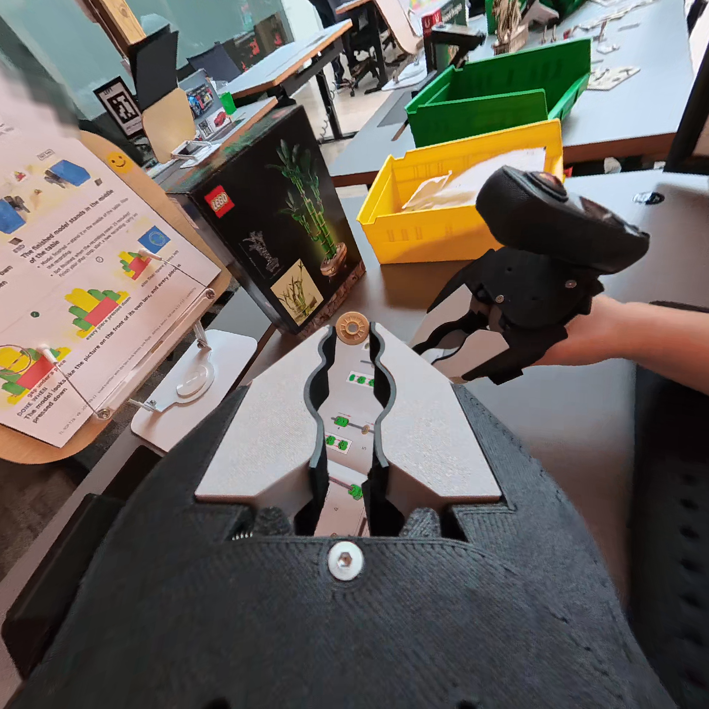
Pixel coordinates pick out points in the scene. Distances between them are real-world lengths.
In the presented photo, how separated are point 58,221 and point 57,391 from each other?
0.606 ft

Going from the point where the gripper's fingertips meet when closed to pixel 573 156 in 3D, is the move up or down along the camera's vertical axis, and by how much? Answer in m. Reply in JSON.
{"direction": "up", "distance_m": 0.356}

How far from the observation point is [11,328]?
30.2cm

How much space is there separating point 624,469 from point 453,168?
0.534 m

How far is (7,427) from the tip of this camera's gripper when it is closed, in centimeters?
39.0

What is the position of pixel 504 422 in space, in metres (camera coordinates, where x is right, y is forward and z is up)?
(0.166, 0.328, -0.076)

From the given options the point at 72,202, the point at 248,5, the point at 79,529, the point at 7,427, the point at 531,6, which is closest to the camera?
the point at 7,427

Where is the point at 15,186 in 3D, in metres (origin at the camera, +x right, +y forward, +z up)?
(-0.345, 0.303, 0.171)

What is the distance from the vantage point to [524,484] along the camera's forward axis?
0.066 meters

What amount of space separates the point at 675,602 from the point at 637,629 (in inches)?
1.26

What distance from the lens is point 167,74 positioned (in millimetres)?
1365

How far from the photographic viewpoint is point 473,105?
559 mm

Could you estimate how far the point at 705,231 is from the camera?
0.384 m

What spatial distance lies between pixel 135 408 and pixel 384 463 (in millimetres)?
2035

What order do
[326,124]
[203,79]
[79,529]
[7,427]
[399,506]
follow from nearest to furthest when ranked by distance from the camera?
[399,506] < [7,427] < [79,529] < [203,79] < [326,124]

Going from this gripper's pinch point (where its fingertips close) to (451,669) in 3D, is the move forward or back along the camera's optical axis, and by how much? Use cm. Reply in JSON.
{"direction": "back", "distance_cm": 11.3}

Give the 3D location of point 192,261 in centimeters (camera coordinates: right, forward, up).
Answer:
(-22.6, 41.4, 12.9)

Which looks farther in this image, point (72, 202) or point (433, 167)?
point (433, 167)

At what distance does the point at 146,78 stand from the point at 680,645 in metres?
2.060

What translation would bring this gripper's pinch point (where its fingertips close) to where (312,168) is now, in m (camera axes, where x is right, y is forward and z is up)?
(-0.056, 0.251, 0.237)

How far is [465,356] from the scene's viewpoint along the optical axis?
22.9 centimetres

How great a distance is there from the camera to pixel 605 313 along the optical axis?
0.221 meters

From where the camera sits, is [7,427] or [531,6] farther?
[531,6]

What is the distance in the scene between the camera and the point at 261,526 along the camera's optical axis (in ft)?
0.191

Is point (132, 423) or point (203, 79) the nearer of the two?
point (132, 423)

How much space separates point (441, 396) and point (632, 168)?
0.753 metres

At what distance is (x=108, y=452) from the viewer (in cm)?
50.4
